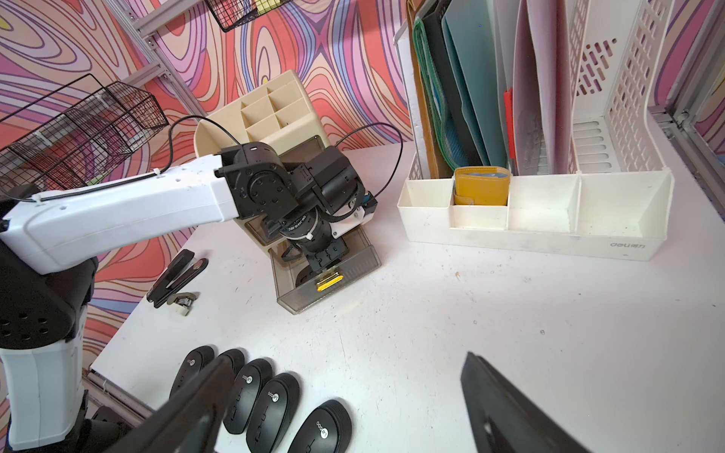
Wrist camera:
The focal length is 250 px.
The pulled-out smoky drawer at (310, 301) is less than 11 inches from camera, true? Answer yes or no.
No
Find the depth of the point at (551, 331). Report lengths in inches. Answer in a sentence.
From the lens, the point at (551, 331) is about 13.2 inches away.
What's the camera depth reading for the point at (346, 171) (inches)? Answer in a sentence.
The distance from the camera to the point at (346, 171) comes out to 13.5 inches.
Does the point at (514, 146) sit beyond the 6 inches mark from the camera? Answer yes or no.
Yes
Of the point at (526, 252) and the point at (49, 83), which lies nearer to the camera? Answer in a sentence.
In the comparison between the point at (526, 252) and the point at (49, 83), the closer to the camera is the point at (526, 252).
